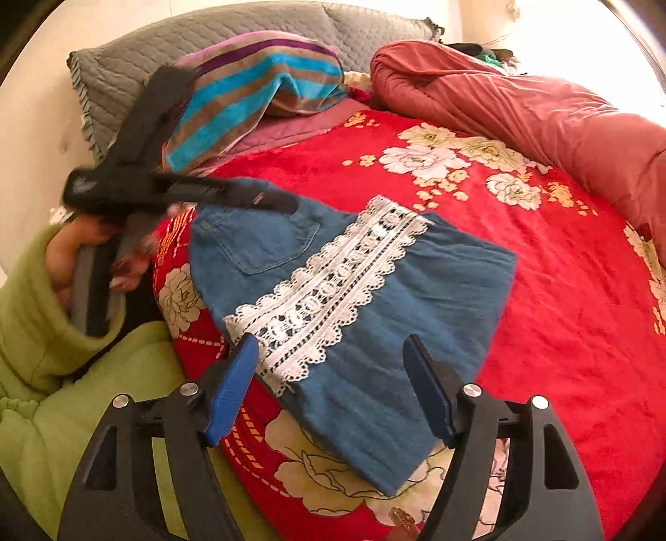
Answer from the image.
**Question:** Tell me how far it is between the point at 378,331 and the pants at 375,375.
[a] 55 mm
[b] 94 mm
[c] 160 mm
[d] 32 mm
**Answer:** [d] 32 mm

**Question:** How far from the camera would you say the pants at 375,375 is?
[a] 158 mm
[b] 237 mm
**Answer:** [a] 158 mm

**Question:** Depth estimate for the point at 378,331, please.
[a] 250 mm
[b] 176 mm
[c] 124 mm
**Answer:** [b] 176 mm

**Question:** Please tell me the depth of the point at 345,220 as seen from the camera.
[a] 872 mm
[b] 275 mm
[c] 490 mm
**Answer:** [b] 275 mm

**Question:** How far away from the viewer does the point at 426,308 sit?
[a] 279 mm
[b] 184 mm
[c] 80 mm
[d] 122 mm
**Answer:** [b] 184 mm

